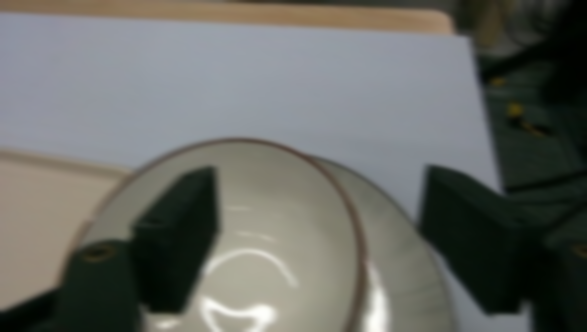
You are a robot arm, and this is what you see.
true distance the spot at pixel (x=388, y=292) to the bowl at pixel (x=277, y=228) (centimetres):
7
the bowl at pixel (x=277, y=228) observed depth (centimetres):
17
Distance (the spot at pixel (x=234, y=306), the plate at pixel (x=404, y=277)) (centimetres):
9
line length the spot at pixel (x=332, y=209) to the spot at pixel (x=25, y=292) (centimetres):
19
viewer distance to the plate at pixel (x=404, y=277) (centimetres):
16
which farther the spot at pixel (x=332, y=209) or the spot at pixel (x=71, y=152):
spot at pixel (x=71, y=152)
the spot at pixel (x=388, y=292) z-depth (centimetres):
16
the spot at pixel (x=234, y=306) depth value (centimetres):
16
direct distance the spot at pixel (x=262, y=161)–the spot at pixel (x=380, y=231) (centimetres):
8
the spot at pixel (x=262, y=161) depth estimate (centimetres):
15
